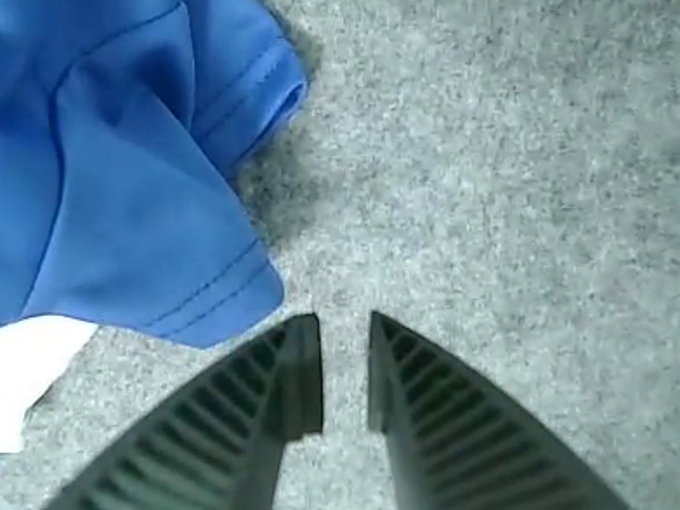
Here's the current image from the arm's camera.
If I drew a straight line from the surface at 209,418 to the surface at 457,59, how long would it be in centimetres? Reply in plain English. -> I'd say 14.7cm.
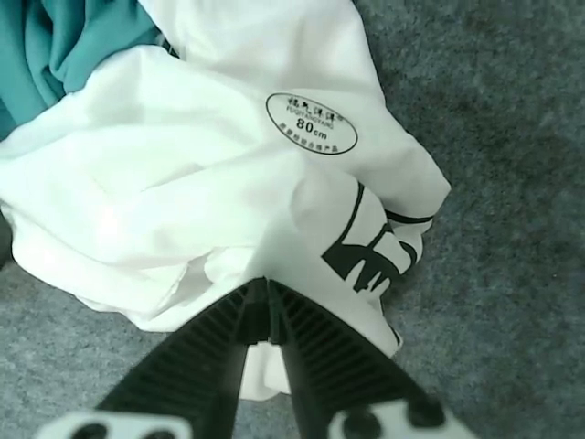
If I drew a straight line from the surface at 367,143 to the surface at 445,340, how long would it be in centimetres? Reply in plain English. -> I'd say 13.2cm.
